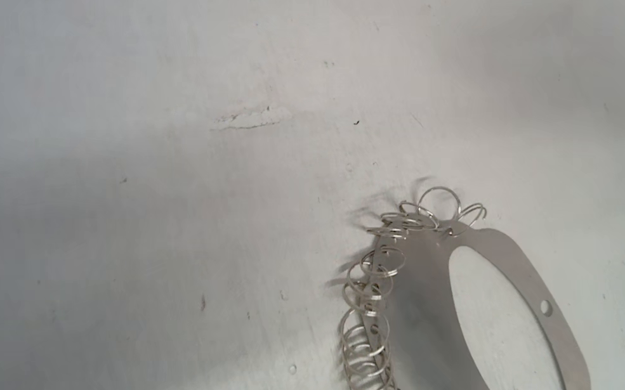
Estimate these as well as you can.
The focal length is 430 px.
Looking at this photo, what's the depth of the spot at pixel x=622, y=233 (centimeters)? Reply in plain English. The camera is 28 cm from the spot at pixel x=622, y=233.
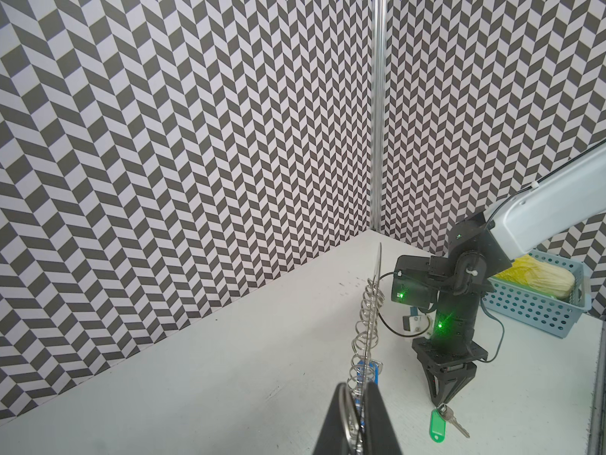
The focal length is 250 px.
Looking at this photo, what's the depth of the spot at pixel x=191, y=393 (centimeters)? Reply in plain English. The camera is 47 cm from the spot at pixel x=191, y=393.
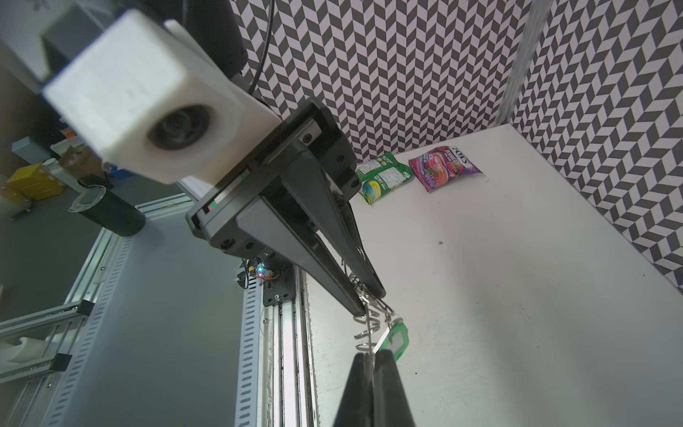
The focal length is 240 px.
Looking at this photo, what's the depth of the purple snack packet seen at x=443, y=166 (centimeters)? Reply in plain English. The camera is 65 cm from the purple snack packet seen at x=443, y=166.
